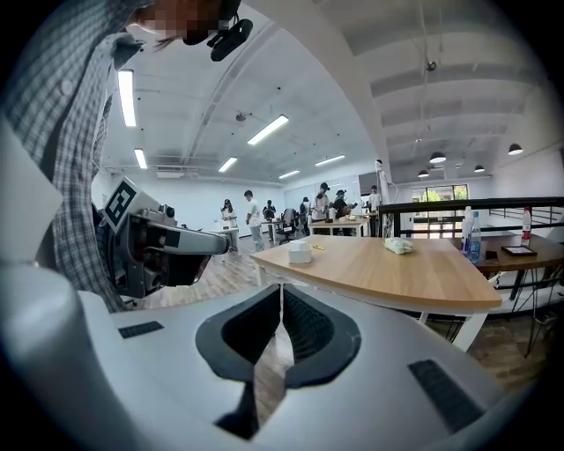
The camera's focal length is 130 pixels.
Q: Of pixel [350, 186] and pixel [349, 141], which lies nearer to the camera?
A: pixel [349, 141]
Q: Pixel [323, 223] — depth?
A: 2.53 metres
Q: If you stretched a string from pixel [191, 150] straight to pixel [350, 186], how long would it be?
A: 6.13 metres
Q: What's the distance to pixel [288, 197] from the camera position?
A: 6.50 metres
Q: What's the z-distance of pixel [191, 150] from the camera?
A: 3.68 metres
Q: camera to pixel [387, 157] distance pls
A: 2.54 metres
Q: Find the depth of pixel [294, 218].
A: 4.50 metres
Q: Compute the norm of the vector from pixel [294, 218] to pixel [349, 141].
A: 3.72 metres
